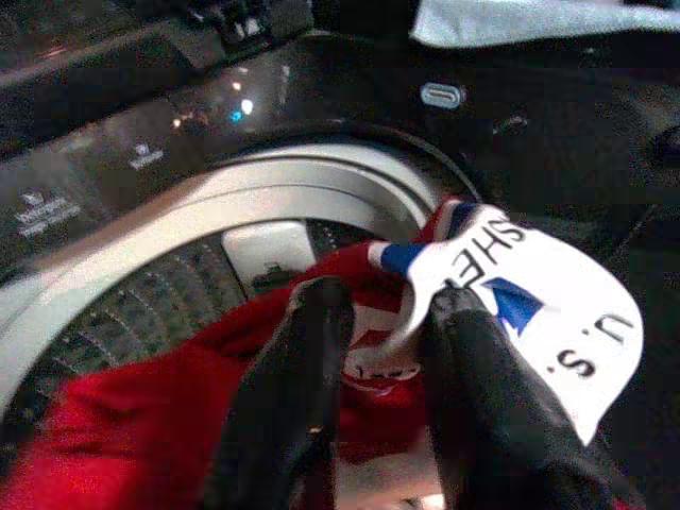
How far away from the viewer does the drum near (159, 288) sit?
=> 51 centimetres
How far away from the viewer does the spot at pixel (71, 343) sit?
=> 44 centimetres
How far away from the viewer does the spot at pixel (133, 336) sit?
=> 51 centimetres
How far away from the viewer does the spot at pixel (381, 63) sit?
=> 38 centimetres
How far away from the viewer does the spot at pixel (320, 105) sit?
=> 42 centimetres
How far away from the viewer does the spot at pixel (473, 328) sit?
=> 7 centimetres
